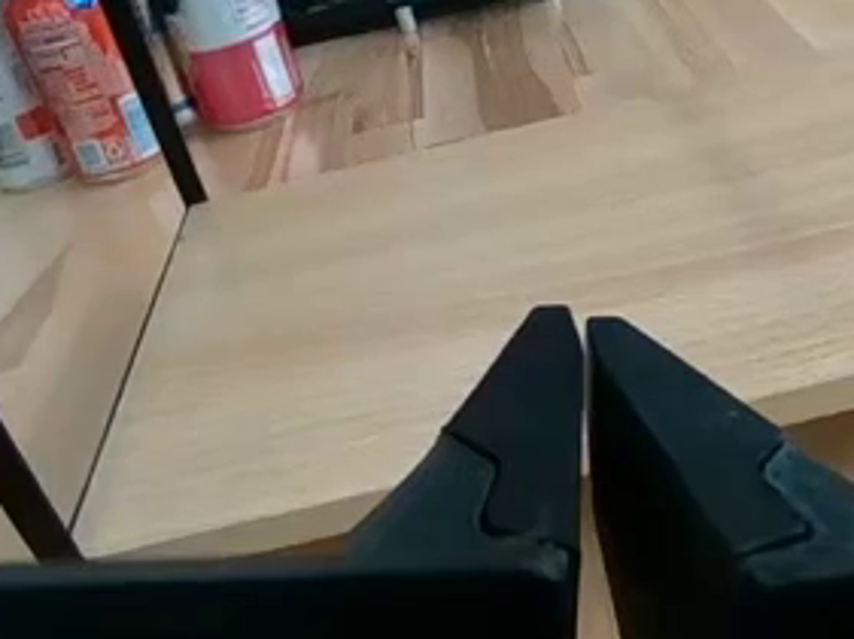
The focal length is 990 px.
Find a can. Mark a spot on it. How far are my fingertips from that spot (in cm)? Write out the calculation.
Where the fingertips would meet: at (606, 348), depth ≈ 10.9 cm
Can: at (241, 68), depth ≈ 60.4 cm
Forward = object depth - fingertip depth = 60.4 - 10.9 = 49.5 cm
Right of the fingertips ≈ -17.6 cm
Down from the fingertips ≈ -8.7 cm
Total distance = √(forward² + right² + down²) = √(49.5² + (-17.6)² + (-8.7)²) = 53.3 cm
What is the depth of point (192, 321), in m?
0.34
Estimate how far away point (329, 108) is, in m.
0.62
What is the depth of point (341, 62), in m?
0.69
